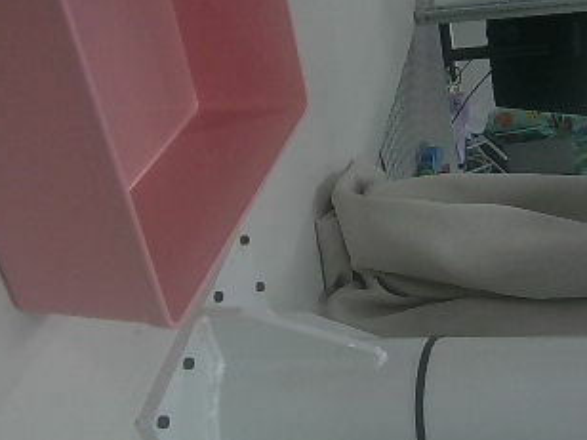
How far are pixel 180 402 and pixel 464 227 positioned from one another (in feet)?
1.552

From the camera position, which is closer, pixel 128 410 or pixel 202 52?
pixel 128 410

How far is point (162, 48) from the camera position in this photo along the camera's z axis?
728mm

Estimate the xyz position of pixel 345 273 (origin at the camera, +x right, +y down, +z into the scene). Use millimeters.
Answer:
(68, 69, 1134)

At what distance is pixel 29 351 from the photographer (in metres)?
0.555

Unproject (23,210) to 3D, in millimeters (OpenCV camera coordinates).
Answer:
(-146, -6, 497)

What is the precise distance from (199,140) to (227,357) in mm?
194

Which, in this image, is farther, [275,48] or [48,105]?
[275,48]

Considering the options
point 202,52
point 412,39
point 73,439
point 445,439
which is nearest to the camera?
point 73,439

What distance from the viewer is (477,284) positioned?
1063 mm

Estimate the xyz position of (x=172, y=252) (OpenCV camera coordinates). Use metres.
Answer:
(-0.078, 0.021, 0.583)

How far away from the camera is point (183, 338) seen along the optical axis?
74.0 centimetres

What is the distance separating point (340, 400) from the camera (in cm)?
73.8

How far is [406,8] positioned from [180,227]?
1280 millimetres

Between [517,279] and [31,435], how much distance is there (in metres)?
0.653

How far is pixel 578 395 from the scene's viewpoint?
0.679 metres

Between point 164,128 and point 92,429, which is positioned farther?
point 164,128

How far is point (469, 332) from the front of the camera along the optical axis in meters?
1.071

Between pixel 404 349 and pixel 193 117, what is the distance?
27.4 cm

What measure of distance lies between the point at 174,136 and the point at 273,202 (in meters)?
0.246

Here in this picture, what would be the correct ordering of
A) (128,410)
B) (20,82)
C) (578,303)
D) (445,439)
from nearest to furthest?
(20,82) → (128,410) → (445,439) → (578,303)

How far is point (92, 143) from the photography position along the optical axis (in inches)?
17.99

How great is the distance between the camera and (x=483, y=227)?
3.469 feet
